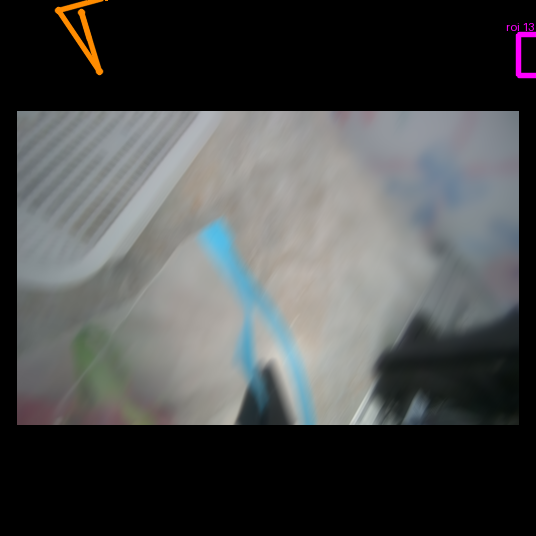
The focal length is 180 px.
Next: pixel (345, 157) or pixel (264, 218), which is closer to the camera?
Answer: pixel (264, 218)
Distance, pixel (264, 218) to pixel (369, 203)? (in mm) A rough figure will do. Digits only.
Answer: 248
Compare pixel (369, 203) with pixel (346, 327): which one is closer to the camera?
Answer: pixel (346, 327)
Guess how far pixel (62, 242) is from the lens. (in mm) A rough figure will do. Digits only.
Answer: 201
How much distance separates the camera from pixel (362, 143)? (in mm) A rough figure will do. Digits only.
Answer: 440
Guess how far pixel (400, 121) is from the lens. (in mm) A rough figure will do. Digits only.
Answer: 369
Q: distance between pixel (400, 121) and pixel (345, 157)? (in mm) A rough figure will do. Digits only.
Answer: 127
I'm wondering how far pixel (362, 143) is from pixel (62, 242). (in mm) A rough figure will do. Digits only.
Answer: 594
